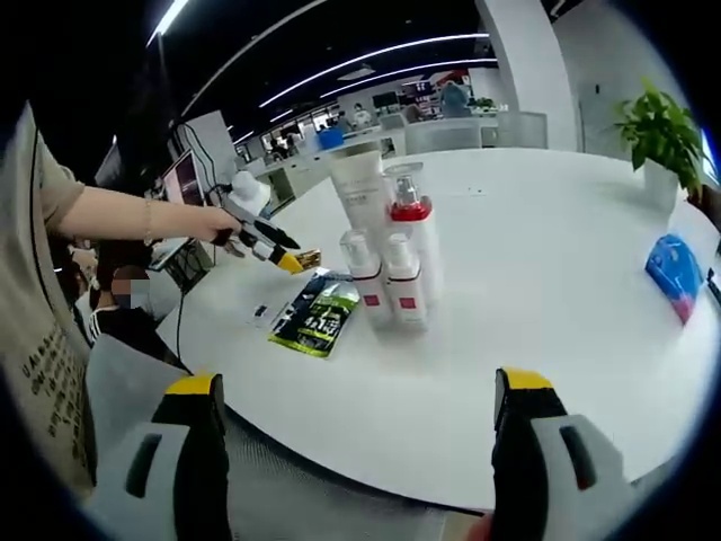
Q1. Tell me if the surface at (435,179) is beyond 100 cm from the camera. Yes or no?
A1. No.

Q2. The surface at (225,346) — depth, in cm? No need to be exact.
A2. About 33 cm.

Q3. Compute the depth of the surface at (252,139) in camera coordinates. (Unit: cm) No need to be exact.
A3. 454 cm or so.

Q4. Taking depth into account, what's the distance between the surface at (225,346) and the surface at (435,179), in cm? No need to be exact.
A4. 67 cm or so.

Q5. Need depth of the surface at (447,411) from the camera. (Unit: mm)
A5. It's about 170 mm away.

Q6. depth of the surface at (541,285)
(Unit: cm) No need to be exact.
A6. 24 cm, roughly.

